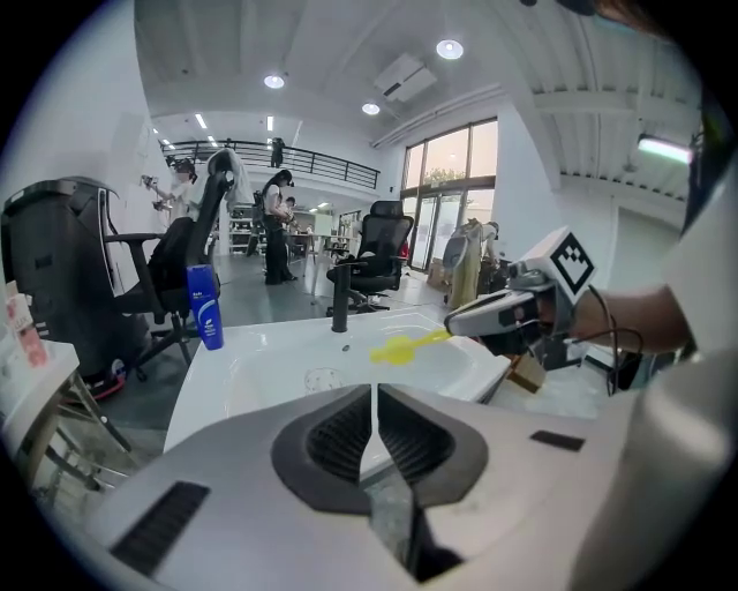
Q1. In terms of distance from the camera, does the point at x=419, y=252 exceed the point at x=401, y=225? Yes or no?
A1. Yes.

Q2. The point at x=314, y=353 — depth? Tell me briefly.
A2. About 0.40m from the camera.

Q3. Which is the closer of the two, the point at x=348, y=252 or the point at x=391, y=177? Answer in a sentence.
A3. That's the point at x=348, y=252.

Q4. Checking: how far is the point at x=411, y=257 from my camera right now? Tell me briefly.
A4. Around 5.23m.

